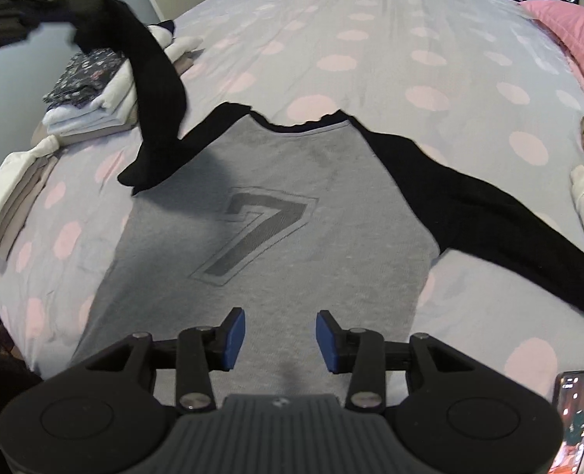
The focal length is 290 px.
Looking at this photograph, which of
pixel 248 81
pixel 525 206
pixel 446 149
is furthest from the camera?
pixel 248 81

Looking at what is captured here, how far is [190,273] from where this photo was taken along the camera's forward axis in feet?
0.980

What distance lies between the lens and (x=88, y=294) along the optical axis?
317 millimetres

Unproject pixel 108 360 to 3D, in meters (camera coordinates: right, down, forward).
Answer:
(-0.054, 0.037, 0.068)

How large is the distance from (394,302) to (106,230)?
1.277ft

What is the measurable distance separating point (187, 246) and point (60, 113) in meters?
0.453

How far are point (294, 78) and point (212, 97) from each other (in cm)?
14.9

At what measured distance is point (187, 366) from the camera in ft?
0.225

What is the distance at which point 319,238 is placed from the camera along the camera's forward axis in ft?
0.954

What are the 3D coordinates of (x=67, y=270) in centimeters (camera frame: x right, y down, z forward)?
(-34.5, 5.0, 34.7)

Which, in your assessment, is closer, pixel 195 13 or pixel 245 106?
pixel 245 106

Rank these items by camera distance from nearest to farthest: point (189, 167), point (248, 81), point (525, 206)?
point (525, 206) → point (189, 167) → point (248, 81)

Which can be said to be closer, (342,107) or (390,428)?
(390,428)

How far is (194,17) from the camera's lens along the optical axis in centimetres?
89.5

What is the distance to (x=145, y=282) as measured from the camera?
1.001ft

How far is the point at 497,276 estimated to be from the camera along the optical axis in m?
0.231

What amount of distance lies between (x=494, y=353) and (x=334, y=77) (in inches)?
17.79

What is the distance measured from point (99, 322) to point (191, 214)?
0.184 m

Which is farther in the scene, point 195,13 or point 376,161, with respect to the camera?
point 195,13

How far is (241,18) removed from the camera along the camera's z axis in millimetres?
719

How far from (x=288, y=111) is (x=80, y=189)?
1.328ft

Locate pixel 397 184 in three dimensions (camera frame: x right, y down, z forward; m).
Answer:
(0.117, -0.058, 0.303)

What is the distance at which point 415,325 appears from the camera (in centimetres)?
23.1
